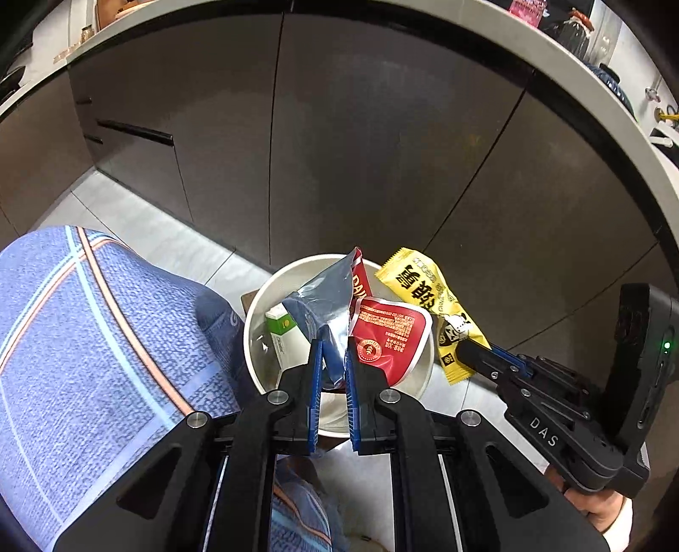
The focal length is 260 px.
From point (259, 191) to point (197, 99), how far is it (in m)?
0.263

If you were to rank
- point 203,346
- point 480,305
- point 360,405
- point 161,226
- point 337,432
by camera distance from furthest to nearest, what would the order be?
point 161,226 → point 480,305 → point 337,432 → point 203,346 → point 360,405

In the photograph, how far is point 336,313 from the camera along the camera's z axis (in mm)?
126

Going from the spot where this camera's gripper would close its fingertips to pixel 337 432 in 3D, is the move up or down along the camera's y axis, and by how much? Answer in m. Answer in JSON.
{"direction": "down", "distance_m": 0.094}

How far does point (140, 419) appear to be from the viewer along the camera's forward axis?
0.316 ft

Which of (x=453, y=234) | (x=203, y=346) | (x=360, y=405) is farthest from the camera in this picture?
(x=453, y=234)

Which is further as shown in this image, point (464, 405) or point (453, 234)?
point (464, 405)

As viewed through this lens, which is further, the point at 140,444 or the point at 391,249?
the point at 391,249

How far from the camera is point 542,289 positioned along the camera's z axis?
0.360m

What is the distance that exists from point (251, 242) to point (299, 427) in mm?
707

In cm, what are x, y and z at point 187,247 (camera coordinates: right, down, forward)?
(-51.7, -13.2, 81.6)

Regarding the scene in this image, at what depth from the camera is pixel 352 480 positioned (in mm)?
562

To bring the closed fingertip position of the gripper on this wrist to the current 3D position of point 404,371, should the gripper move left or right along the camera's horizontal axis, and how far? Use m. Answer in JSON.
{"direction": "right", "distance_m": 0.041}

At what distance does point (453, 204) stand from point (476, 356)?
273 millimetres

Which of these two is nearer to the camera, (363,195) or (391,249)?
(363,195)

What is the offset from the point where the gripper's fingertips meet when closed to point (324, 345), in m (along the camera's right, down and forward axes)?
(-0.004, -0.006, -0.009)

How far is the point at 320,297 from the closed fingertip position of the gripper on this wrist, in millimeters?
29

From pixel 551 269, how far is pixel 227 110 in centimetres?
65.1

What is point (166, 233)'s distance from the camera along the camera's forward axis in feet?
2.713

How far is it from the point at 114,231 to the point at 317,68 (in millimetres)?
1023

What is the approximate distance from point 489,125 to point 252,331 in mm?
365

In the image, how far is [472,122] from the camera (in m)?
0.245

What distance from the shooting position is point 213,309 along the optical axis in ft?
0.703

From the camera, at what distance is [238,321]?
0.312 meters

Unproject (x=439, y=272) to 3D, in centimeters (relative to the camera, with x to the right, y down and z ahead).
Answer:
(8.7, -1.0, 20.0)

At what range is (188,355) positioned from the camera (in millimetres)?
124

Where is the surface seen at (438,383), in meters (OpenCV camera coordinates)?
(0.332, 0.311, 0.734)
